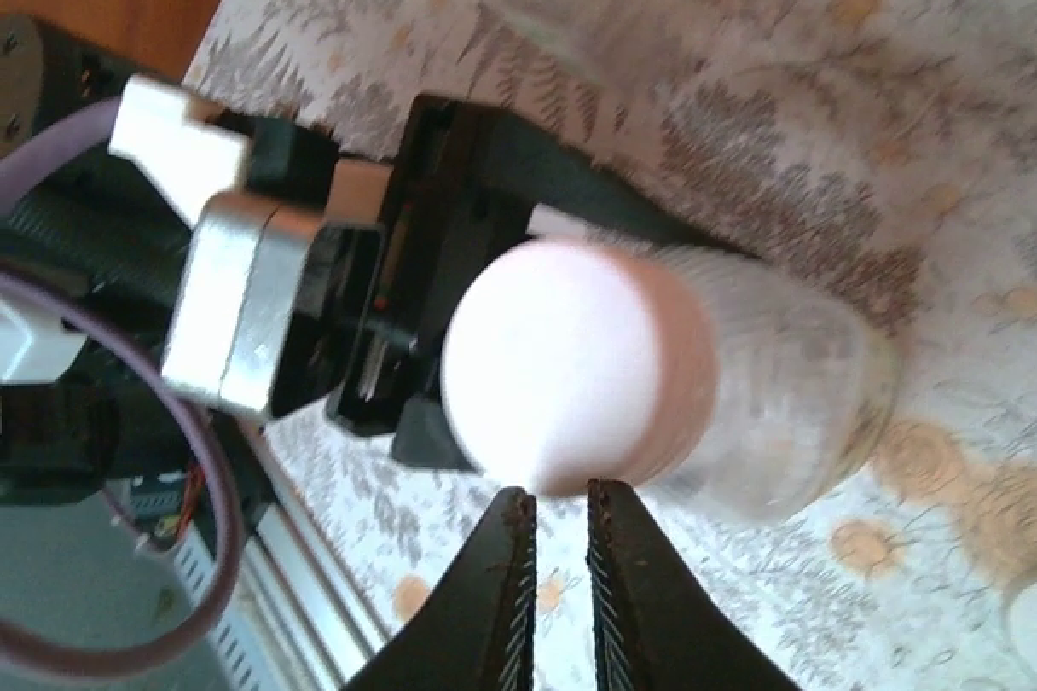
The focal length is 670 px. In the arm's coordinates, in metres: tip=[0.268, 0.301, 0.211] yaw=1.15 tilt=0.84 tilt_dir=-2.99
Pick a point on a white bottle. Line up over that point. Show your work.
White bottle: at (688, 372)
Going straight down, the gripper lands at: (824, 458)
Gap right in the picture: about 0.016 m, after correcting for the viewing angle (in raw pixels, the point is left of the landing spot)
Gap up in the picture: about 0.020 m
Picture right, in the arm's axes = (cos(yaw), sin(yaw)) = (cos(1.15), sin(1.15)) = (0.408, 0.913)
Picture up, in the arm's axes = (-sin(yaw), cos(yaw)) = (-0.913, 0.408)
Move = gap right * picture right + gap up * picture up = 0.016 * (0.408, 0.913) + 0.020 * (-0.913, 0.408) = (-0.012, 0.023) m
New position = tip + move = (0.268, 0.301) + (-0.012, 0.023) = (0.256, 0.324) m
Length of the move = sqrt((-0.012)^2 + 0.023^2) = 0.026 m
Lined up before moving (within 0.02 m)? 0.026 >= 0.02, so no
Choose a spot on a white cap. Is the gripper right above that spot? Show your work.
White cap: at (577, 372)
Going straight down, the gripper lands at: (824, 458)
Gap right in the picture: about 0.004 m
Gap up in the picture: about 0.020 m
Picture right, in the arm's axes = (cos(yaw), sin(yaw)) = (cos(1.15), sin(1.15)) = (0.408, 0.913)
Picture up, in the arm's axes = (-sin(yaw), cos(yaw)) = (-0.913, 0.408)
Move = gap right * picture right + gap up * picture up = 0.004 * (0.408, 0.913) + 0.020 * (-0.913, 0.408) = (-0.017, 0.012) m
New position = tip + move = (0.268, 0.301) + (-0.017, 0.012) = (0.251, 0.313) m
Length of the move = sqrt((-0.017)^2 + 0.012^2) = 0.021 m
Lined up (within 0.02 m)? 0.021 >= 0.02, so no
